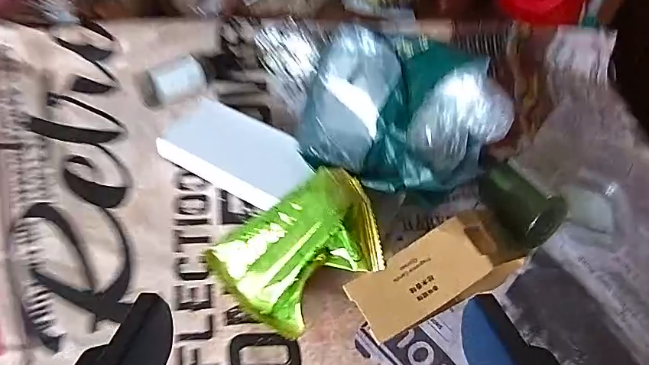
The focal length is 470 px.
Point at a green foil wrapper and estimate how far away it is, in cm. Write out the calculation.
Position in the image: (296, 241)
Edges: (238, 305), (368, 196)
Apparent size = √((368 - 238)² + (305 - 196)²) = 170 px
Real size ≈ 9.6 cm
Distance = focal length · real size / apparent size = 470 · 9.6 / 170 = 26.5 cm
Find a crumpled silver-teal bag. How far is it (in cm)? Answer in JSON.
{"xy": [403, 118], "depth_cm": 27.4}
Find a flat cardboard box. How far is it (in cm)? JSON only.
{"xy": [429, 283], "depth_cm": 24.9}
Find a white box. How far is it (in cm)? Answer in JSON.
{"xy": [231, 149], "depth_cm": 30.6}
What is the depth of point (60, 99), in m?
0.332
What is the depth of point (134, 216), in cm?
28.6
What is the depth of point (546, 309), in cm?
27.5
